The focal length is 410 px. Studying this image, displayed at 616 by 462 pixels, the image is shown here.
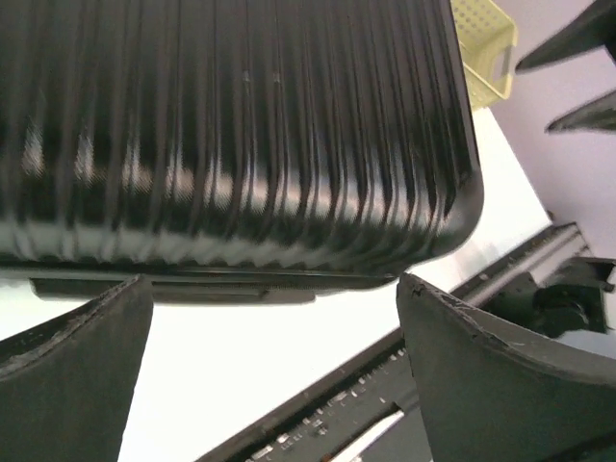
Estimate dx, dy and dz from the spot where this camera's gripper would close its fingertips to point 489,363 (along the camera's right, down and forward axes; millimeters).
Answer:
(49, 9, -63)

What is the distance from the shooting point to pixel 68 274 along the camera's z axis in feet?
0.77

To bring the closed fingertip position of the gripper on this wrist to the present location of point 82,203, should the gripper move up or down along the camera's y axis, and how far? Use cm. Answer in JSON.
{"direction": "up", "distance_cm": 3.1}

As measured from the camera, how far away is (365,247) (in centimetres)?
26.9

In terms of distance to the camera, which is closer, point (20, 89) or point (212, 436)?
point (20, 89)

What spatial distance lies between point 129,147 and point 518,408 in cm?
18.2

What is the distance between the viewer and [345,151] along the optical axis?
249mm

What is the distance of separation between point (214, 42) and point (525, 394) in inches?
8.72

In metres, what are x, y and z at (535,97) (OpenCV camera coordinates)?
(0.410, -0.241, 0.775)

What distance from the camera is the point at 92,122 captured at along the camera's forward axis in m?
0.18

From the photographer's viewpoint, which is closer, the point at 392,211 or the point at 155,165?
the point at 155,165

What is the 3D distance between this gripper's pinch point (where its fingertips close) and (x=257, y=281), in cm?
15.4

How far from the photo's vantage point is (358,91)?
0.880 feet

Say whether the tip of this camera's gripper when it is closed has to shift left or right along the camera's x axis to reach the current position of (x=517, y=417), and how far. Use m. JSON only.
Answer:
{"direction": "right", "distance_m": 0.050}

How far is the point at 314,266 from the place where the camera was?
0.937 feet

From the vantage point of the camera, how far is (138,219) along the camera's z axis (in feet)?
0.66

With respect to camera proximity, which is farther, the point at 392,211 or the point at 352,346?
the point at 352,346

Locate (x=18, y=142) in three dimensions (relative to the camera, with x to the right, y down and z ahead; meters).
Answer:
(-0.126, -0.038, 0.170)

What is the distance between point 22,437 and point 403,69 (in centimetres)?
30.0

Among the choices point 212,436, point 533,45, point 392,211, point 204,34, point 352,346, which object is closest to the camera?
point 204,34

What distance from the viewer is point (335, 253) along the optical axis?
269mm

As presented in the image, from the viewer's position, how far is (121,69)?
19.9 cm

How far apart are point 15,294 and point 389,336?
385mm

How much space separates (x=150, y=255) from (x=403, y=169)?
165mm

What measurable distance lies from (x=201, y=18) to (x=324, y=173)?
111 millimetres

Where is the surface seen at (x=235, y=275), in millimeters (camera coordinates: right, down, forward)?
(-51, 31, 286)

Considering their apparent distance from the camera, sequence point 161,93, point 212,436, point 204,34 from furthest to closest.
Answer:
point 212,436
point 204,34
point 161,93
